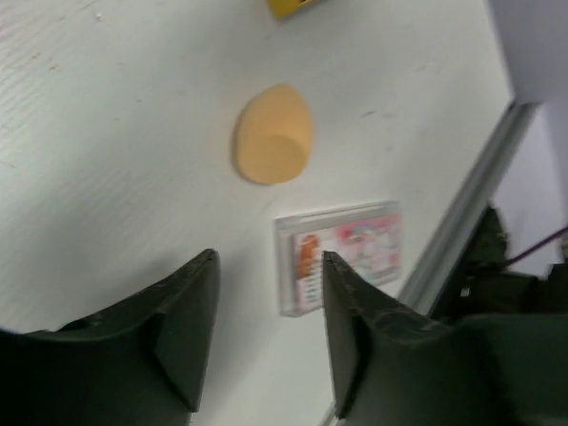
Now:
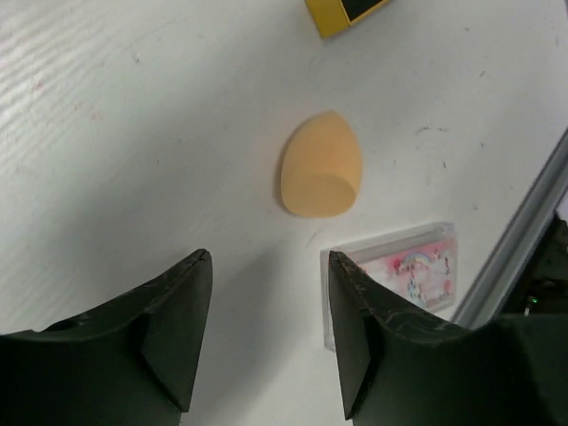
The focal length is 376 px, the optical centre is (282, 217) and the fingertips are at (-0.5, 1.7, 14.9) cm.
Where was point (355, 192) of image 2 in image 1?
[305, 158]
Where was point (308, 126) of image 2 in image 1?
[263, 96]
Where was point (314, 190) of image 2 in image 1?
[269, 153]
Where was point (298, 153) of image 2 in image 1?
[254, 120]
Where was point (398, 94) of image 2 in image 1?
[346, 78]
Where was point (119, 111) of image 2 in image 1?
[79, 64]
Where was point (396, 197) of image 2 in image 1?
[346, 174]
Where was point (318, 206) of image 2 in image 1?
[273, 170]
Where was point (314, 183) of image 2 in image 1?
[269, 146]
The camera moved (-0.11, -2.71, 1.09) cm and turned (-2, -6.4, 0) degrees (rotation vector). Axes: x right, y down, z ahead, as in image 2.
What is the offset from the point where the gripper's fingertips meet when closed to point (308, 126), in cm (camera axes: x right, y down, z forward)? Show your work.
In image 1: (263, 96)
Lens distortion: small
Corrected for the turn = (263, 96) rotated by (2, 6.4, 0) degrees = (305, 81)
Disparity in y = 81 - 126 = -45 px
Pixels from centre = 81 - 217 = -136 px
Depth = (focal length × move down - pixels from centre × move ahead) / disparity = (376 × (-2.71) - (-136) × 1.09) / (-45) = (-1018.96 - (-148.24)) / (-45) = -870.72 / (-45) = 19.3 cm
Right of the camera = (x - centre x) × depth / focal length = (308 - 282) × 19.3 / 376 = 1.3 cm
Down from the camera = (y - centre y) × depth / focal length = (126 - 217) × 19.3 / 376 = -4.7 cm
From the fingertips = (right, down, depth) - fingertips = (1.3, -4.7, 19.3) - (-0.5, 1.7, 14.9) = (1.8, -6.4, 4.4) cm
Between the fingers? no
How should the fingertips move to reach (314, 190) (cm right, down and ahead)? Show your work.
In image 1: (269, 153)
Lens distortion: small
Corrected for the turn = (269, 153) rotated by (2, 6.4, 0) degrees = (311, 139)
Disparity in y = 139 - 190 = -51 px
Pixels from centre = 139 - 217 = -78 px
Depth = (focal length × move down - pixels from centre × move ahead) / disparity = (376 × (-2.71) - (-78) × 1.09) / (-51) = (-1018.96 - (-85.02)) / (-51) = -933.94 / (-51) = 18.3 cm
Right of the camera = (x - centre x) × depth / focal length = (314 - 282) × 18.3 / 376 = 1.6 cm
Down from the camera = (y - centre y) × depth / focal length = (190 - 217) × 18.3 / 376 = -1.3 cm
From the fingertips = (right, down, depth) - fingertips = (1.6, -1.3, 18.3) - (-0.5, 1.7, 14.9) = (2.1, -3.0, 3.4) cm
Between the fingers? no
